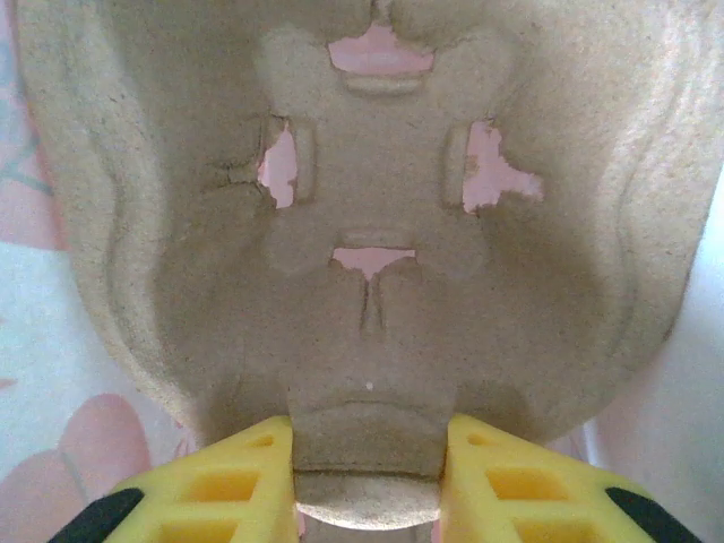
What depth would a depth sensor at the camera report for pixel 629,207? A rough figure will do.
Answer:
Approximately 8 centimetres.
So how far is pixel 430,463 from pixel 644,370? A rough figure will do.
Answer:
Approximately 5 centimetres.
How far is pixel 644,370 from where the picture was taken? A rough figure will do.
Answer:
Approximately 9 centimetres.
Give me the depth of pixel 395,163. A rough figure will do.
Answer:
Approximately 11 centimetres.
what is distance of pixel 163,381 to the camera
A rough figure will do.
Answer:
Approximately 8 centimetres.
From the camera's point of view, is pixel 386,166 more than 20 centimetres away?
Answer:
No.
